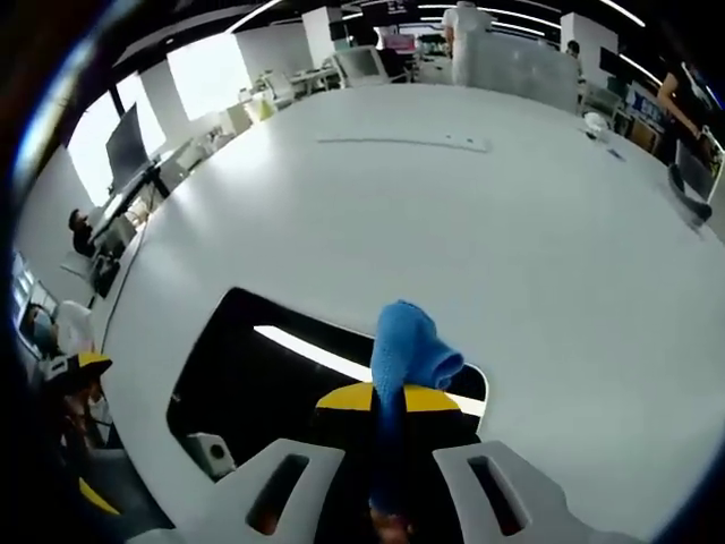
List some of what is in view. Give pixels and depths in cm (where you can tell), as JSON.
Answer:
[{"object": "long thin white strip", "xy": [455, 142], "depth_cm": 31.6}, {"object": "cloth", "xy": [404, 351], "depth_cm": 11.3}, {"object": "mirror", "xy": [272, 380]}]

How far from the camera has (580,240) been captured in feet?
0.589

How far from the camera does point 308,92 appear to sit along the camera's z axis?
106.10 inches

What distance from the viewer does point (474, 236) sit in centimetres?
19.9

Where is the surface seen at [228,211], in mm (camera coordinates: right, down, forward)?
(-223, -99, 295)

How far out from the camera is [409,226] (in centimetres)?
21.6

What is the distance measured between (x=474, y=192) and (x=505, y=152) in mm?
140

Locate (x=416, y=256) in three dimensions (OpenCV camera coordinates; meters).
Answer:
(0.031, -0.017, 0.194)

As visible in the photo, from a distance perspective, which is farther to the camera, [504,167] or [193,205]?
[193,205]

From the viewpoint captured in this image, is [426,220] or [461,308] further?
[426,220]

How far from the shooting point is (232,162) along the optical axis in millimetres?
434

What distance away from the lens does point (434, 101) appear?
0.489m

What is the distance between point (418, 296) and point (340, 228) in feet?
0.347

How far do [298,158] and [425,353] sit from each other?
37.4 centimetres

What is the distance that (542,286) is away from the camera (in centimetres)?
16.1

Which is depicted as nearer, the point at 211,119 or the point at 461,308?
the point at 461,308

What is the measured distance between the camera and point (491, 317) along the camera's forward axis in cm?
15.4

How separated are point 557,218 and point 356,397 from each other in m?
0.258
